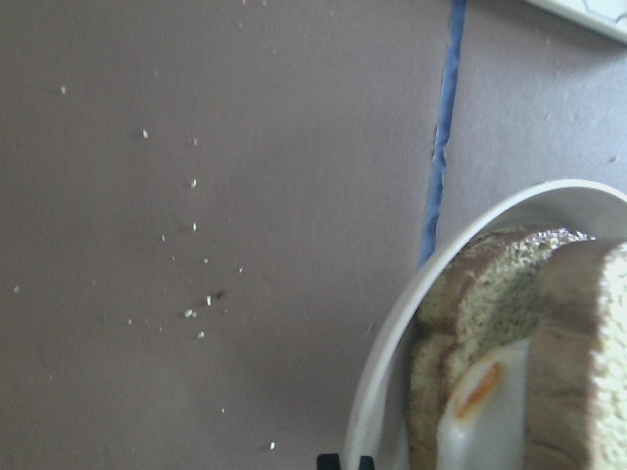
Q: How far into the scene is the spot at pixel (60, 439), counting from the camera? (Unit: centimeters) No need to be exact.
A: The distance from the camera to the spot at pixel (60, 439) is 19cm.
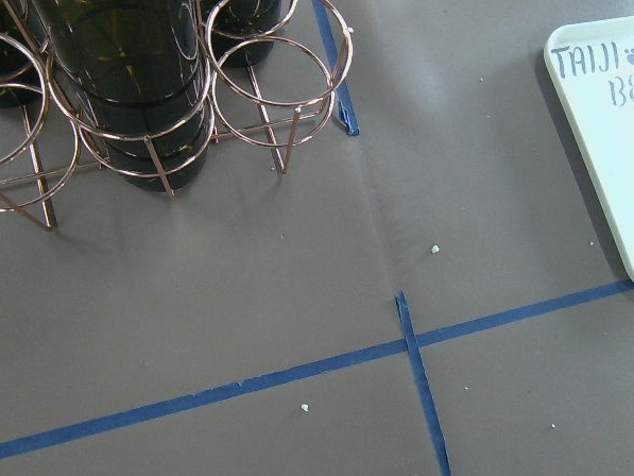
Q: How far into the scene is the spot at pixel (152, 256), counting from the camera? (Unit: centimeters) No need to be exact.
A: The distance from the camera to the spot at pixel (152, 256) is 36cm.
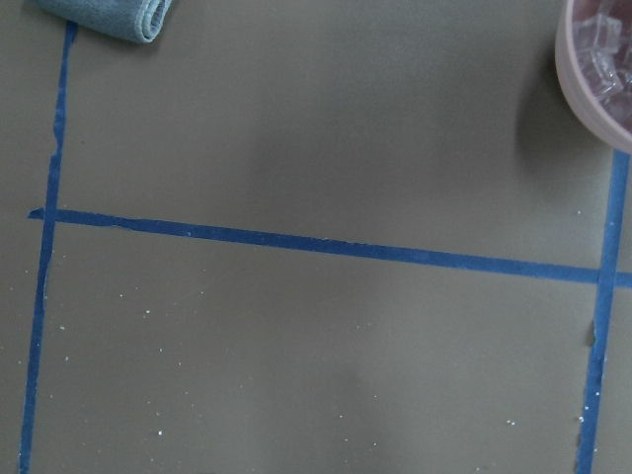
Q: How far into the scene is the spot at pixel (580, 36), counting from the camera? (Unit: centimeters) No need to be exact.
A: The distance from the camera to the spot at pixel (580, 36) is 27cm.
